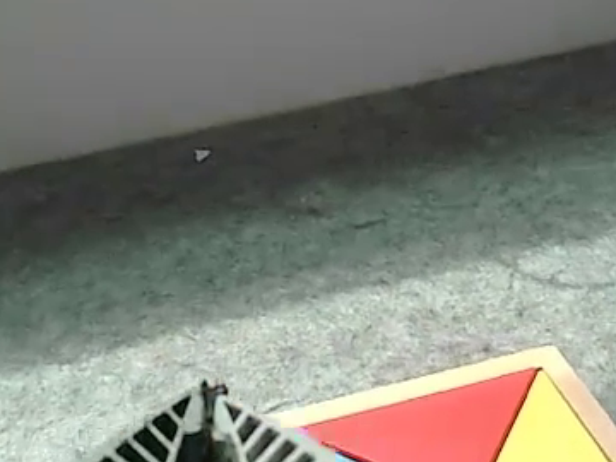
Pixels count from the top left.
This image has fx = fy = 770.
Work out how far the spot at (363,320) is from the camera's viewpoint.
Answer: It's roughly 335 millimetres from the lens.
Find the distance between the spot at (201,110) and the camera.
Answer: Looks like 485 millimetres.
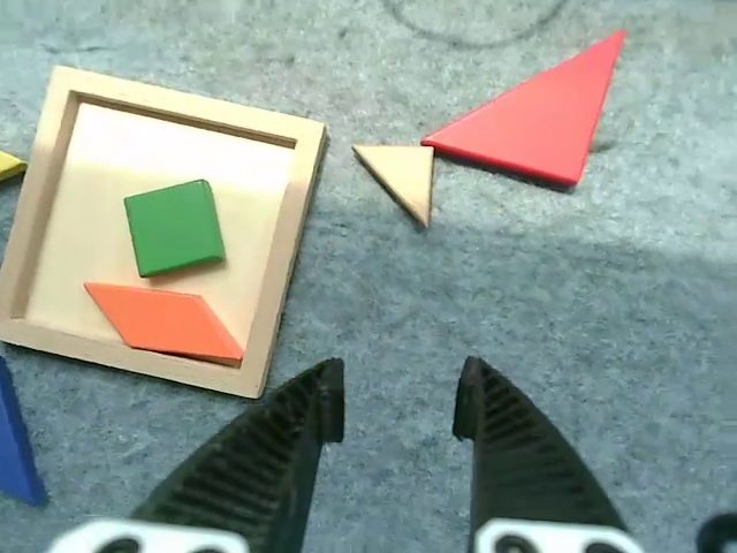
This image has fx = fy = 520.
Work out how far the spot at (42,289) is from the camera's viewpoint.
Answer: It's roughly 225 millimetres from the lens.
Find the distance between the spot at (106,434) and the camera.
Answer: Looks like 227 millimetres.
